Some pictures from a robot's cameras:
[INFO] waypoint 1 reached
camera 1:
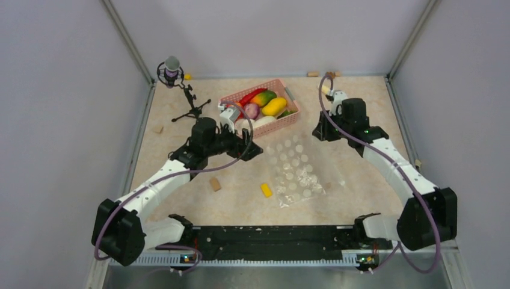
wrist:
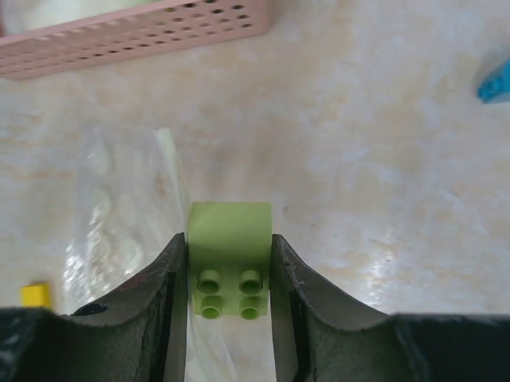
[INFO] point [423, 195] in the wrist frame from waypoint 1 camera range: 27 cm
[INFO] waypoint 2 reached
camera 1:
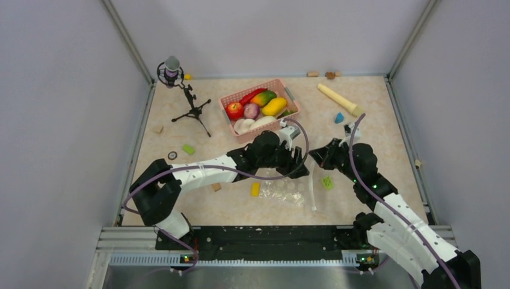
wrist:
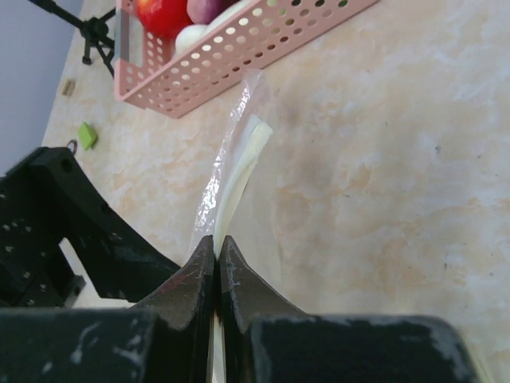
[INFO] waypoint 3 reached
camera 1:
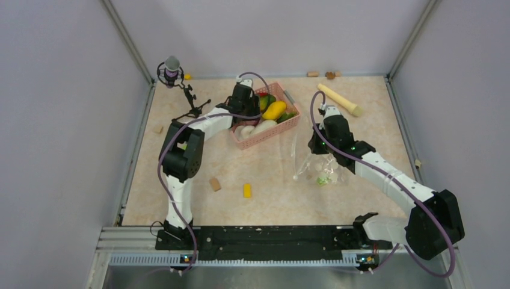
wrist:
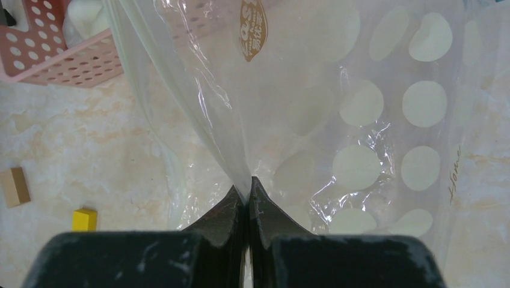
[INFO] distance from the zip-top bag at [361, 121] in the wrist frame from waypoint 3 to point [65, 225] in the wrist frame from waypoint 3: 38 cm
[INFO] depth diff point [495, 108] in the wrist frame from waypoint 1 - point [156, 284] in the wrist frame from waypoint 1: 17 cm
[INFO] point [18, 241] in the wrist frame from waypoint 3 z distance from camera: 36 cm
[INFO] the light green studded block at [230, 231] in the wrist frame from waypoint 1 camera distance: 13 cm
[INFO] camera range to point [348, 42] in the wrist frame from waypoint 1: 28 cm
